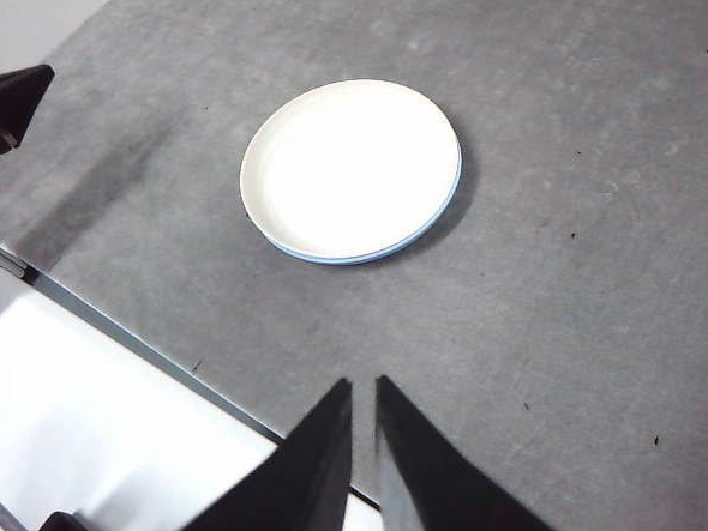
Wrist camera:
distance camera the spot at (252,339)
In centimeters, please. Roughly 46.2 cm from the viewpoint.
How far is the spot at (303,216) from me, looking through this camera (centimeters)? The spot at (303,216) sits about 50.1 cm away.
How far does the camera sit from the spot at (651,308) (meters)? Roughly 0.393 m.
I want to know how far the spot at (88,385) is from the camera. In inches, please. That's 18.7 in.
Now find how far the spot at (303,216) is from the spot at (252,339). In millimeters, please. Around 122 mm.
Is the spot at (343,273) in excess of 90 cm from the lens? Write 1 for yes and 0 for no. 0
